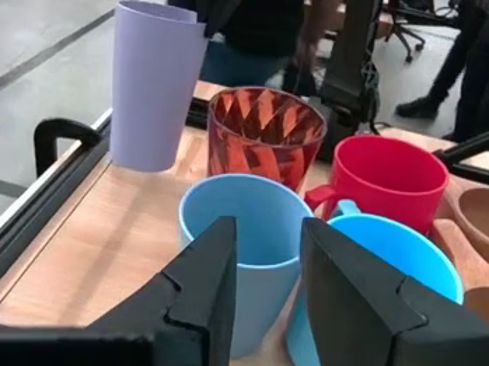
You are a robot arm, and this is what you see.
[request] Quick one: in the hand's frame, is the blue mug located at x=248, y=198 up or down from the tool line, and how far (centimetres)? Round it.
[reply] Go 7 centimetres down.
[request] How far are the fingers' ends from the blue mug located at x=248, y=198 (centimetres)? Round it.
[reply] 19 centimetres, roughly.
